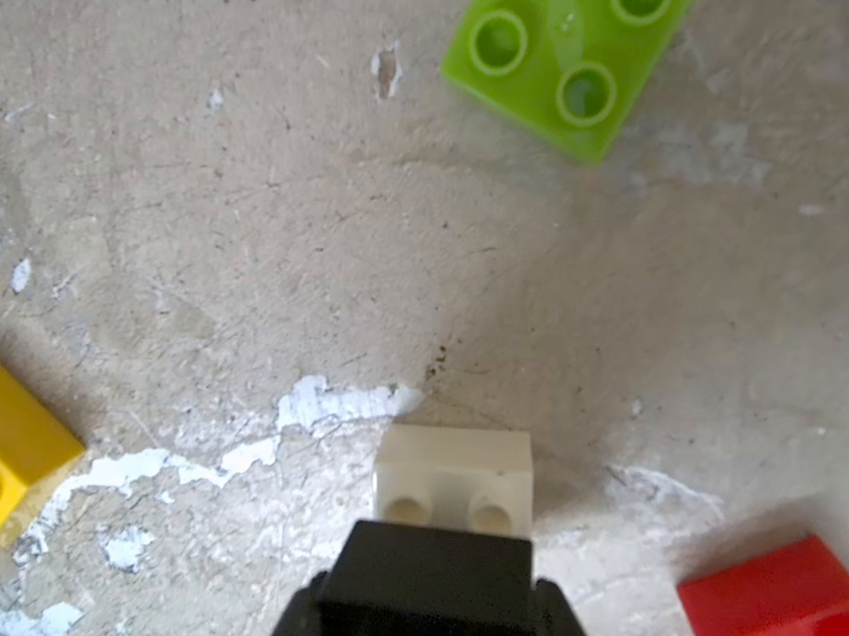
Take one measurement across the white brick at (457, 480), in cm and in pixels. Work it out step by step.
Real size ≈ 3.1 cm
Opposite edges: (375, 475), (533, 485)
Size in pixels = √((533 − 375)² + (485 − 475)²) = 158 px
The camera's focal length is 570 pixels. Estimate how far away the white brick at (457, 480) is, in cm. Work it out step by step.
Depth = focal length × real size ÷ size in pixels = 570 × 3.1 ÷ 158 = 11.2 cm
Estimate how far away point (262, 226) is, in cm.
12.8
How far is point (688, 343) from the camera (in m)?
0.12
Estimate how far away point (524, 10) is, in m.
0.10
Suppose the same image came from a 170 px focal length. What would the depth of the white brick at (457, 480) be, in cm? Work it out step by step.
Depth = focal length × real size ÷ size in pixels = 170 × 3.1 ÷ 158 = 3.3 cm
